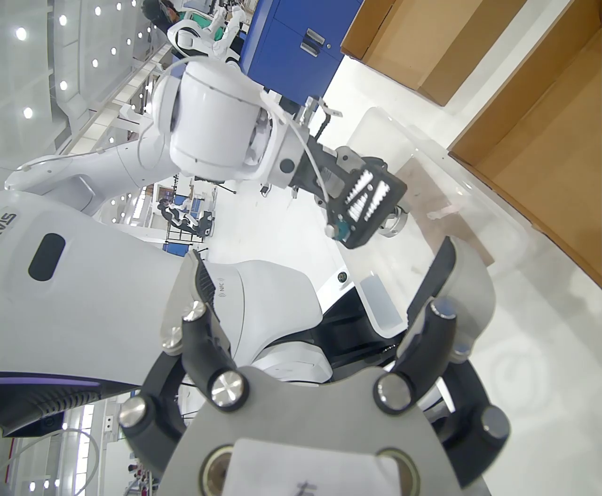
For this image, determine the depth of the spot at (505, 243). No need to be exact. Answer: 11 in.
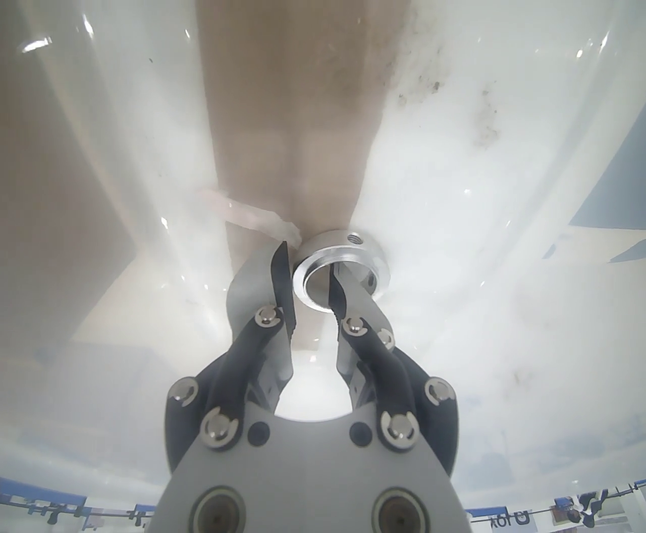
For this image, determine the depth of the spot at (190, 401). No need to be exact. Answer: 3 in.
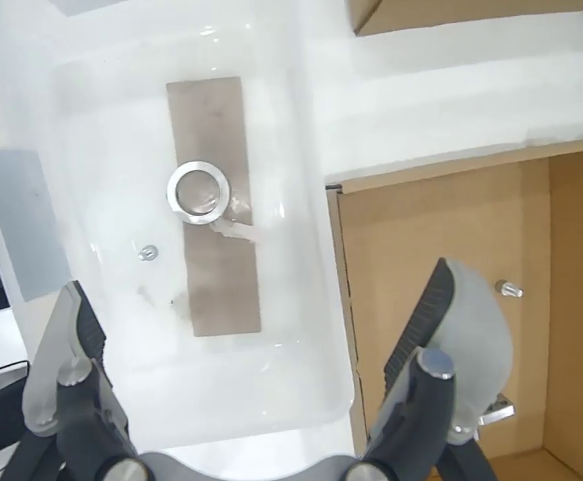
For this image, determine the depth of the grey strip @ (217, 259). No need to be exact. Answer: 11 in.
